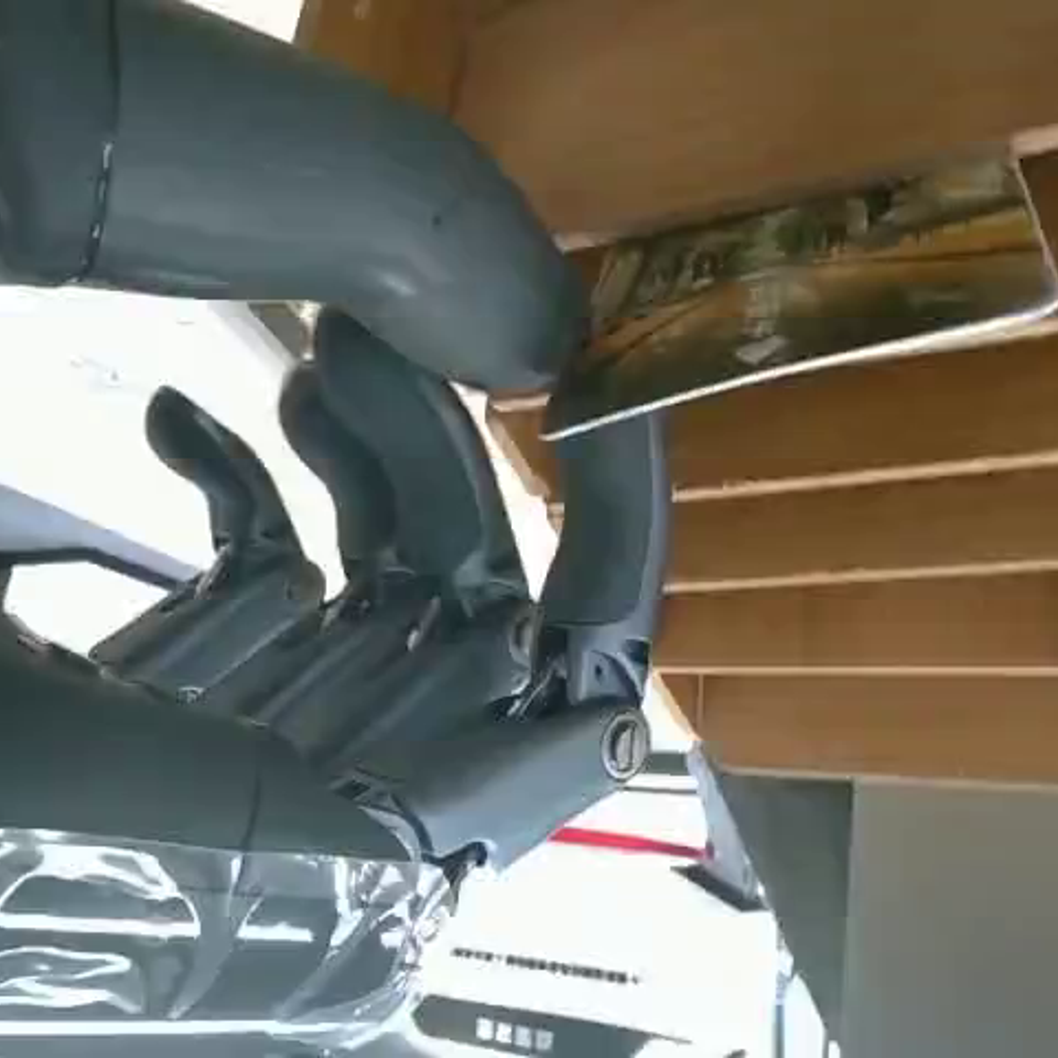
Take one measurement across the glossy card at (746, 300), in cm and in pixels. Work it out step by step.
Real span ≈ 5.3 cm
Endpoints: (586, 339), (1042, 229)
Span in the image = √((1042 - 586)² + (339 - 229)²) = 469 px
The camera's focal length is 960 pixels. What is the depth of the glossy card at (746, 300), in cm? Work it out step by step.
Distance from the camera = focal length · real span / span in the image = 960 · 5.3 / 469 = 10.8 cm
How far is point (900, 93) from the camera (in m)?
0.114
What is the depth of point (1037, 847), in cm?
32.2
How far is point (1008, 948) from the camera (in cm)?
31.1
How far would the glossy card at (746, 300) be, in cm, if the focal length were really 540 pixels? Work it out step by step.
Distance from the camera = focal length · real span / span in the image = 540 · 5.3 / 469 = 6.1 cm
